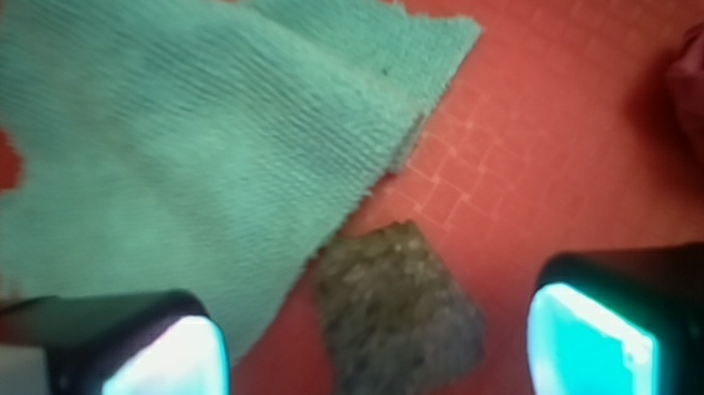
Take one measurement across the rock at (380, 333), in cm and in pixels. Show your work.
Real size ≈ 5.1 cm
Edges: (323, 342), (484, 319)
Apparent size = √((484 − 323)² + (342 − 319)²) = 163 px
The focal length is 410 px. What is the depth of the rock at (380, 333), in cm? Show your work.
Depth = focal length × real size / apparent size = 410 × 5.1 / 163 = 12.8 cm
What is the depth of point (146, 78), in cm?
13.3
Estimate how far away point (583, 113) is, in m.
0.138
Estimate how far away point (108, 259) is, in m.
0.130
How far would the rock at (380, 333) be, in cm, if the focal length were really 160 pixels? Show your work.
Depth = focal length × real size / apparent size = 160 × 5.1 / 163 = 5.0 cm
